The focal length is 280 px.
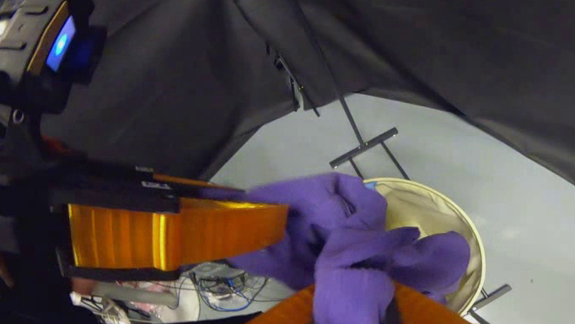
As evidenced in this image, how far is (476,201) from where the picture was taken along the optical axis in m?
0.747

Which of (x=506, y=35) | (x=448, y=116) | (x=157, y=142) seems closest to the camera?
(x=506, y=35)

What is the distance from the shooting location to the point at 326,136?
1.123m

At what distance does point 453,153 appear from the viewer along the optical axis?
33.39 inches

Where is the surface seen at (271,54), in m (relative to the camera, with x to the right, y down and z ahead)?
(-0.092, -0.558, 1.160)

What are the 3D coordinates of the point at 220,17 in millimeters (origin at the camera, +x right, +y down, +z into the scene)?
(-316, -673, 962)

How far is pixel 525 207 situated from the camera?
64.6 centimetres

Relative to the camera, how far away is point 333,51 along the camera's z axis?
0.947 metres

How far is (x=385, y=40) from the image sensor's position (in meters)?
0.760

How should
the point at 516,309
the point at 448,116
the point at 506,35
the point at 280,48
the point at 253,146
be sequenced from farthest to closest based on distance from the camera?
the point at 253,146 → the point at 280,48 → the point at 448,116 → the point at 516,309 → the point at 506,35

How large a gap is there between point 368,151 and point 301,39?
1.863 ft

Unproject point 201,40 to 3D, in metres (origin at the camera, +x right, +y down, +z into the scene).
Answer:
(-0.389, -0.565, 0.990)

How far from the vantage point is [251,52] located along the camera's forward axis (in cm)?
111.7

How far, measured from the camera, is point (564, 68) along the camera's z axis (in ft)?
1.198

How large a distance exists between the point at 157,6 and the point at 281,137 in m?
0.885

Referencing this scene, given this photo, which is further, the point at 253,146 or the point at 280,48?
the point at 253,146

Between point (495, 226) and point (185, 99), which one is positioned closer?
point (495, 226)

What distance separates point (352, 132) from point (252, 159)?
0.502 meters

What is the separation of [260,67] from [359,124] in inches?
21.44

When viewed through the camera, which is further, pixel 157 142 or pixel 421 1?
pixel 157 142

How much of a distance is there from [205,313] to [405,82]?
1448 mm

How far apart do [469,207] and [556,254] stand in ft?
1.360

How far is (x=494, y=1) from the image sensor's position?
0.382 meters
